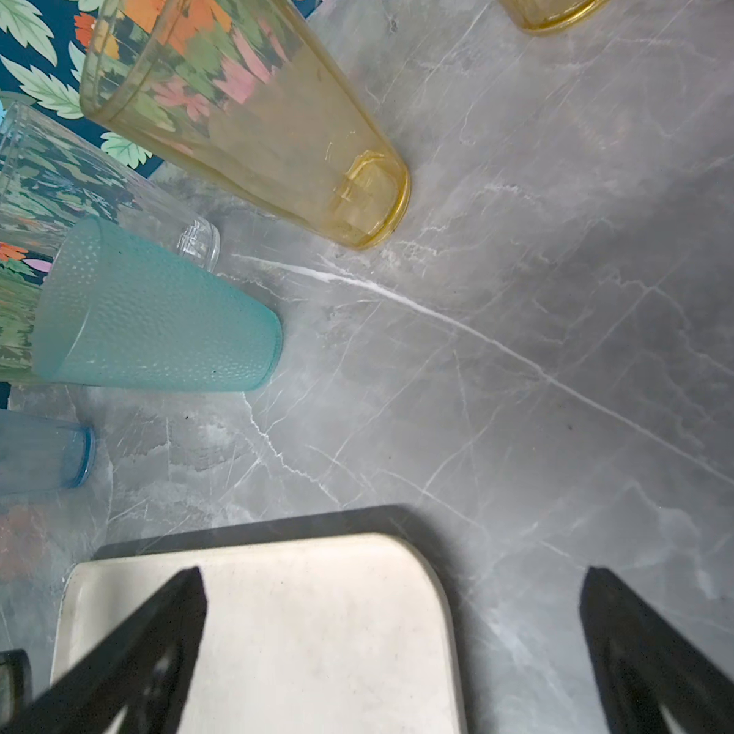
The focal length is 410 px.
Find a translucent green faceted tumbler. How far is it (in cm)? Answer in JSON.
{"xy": [140, 322], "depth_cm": 19.8}
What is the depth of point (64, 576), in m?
0.399
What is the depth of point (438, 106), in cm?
24.0
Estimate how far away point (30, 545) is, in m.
0.465
